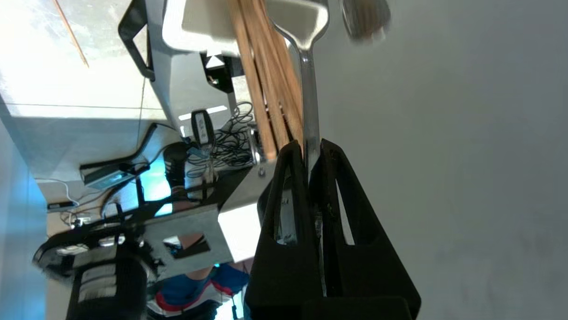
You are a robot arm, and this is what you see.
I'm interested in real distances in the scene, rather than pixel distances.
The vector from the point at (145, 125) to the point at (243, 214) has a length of 0.91 m.
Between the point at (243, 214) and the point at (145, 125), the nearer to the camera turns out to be the point at (243, 214).
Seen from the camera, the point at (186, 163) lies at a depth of 1.36 m.
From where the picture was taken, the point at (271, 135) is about 0.18 m away.
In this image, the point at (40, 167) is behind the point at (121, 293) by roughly 0.84 m.
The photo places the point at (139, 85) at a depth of 0.96 m.
